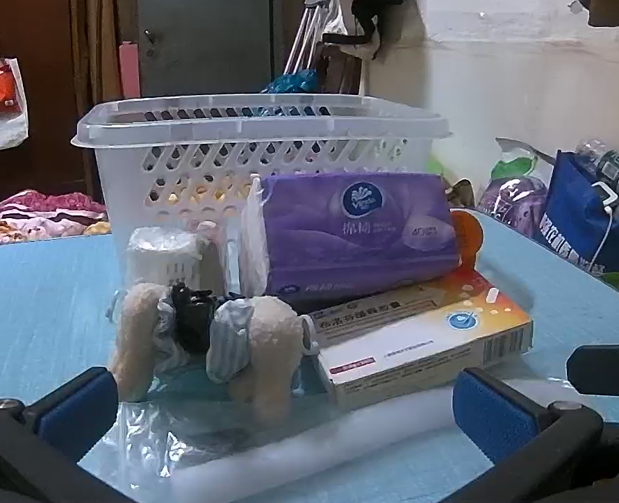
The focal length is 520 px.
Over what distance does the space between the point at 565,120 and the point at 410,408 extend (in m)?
0.929

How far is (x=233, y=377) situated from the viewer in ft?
0.817

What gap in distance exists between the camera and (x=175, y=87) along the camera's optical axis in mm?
2653

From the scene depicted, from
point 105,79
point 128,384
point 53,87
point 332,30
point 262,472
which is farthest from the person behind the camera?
point 105,79

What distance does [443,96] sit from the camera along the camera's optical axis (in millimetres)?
1358

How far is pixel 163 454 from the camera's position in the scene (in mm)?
222

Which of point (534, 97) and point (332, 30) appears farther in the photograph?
point (332, 30)

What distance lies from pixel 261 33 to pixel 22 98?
134.5cm

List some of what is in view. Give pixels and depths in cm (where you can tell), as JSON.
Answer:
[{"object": "orange-and-white medicine box", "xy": [423, 337], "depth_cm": 27.4}, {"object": "small plush toy", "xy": [208, 337], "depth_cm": 23.8}, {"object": "white roll", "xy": [162, 254], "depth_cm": 28.9}, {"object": "blue table", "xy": [6, 310], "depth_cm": 34.7}, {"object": "clear plastic-wrapped white tube", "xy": [284, 449]}, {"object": "white slotted basket", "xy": [260, 150], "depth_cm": 34.6}]

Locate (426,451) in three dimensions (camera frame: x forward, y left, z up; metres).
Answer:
(0.232, -0.056, -0.096)

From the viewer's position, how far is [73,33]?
7.020 feet

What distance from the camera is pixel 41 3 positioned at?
1994 mm

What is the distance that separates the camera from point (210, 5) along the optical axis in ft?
8.411

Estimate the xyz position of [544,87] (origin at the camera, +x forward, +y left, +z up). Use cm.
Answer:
(100.0, -50.7, 35.2)

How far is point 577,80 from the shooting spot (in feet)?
2.979

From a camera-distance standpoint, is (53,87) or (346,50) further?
(53,87)

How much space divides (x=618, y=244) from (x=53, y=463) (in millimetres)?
835

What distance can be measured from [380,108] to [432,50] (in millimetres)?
1005
